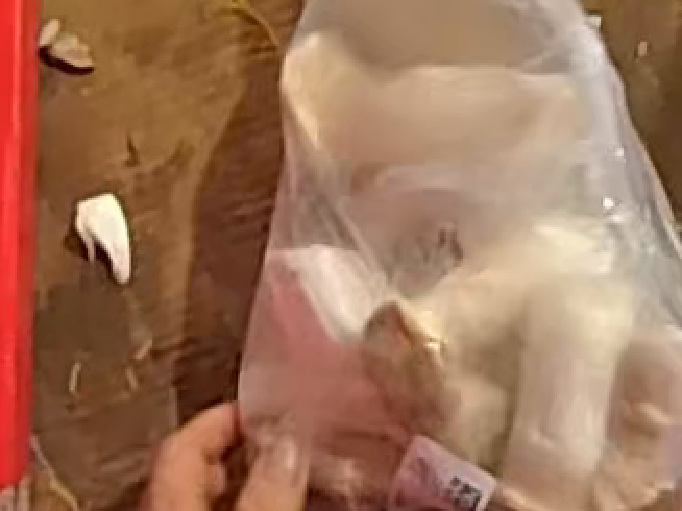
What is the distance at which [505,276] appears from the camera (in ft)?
1.43

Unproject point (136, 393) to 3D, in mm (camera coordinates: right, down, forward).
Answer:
(-79, 54, 558)

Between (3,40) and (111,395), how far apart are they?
0.477ft

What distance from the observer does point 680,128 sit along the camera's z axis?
53.4cm

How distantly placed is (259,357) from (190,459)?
1.66 inches

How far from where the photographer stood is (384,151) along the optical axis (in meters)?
0.49

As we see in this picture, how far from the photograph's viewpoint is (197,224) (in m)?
0.56

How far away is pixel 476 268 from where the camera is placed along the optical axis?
1.437 ft

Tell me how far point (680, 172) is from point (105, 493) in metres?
0.26

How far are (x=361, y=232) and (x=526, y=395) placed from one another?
0.08 m

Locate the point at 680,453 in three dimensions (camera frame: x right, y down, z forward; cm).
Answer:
(10.8, 6.3, 43.9)

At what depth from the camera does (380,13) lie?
0.51m

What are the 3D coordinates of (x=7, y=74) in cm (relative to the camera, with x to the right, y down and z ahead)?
(-13.0, -7.1, 56.0)

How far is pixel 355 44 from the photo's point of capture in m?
0.52

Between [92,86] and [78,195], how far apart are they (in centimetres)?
4.5

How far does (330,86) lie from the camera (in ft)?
1.63

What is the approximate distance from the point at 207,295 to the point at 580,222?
190mm

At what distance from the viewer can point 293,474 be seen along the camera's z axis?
47.0cm
